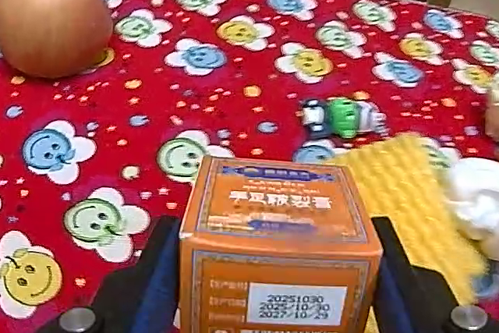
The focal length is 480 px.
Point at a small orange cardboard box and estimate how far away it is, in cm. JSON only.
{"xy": [278, 242], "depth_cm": 9.4}
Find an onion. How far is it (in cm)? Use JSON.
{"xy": [49, 16], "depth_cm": 24.3}
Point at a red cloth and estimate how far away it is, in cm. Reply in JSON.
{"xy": [209, 62], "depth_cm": 30.8}
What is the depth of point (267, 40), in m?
0.338
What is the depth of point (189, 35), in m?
0.327
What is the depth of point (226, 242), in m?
0.092
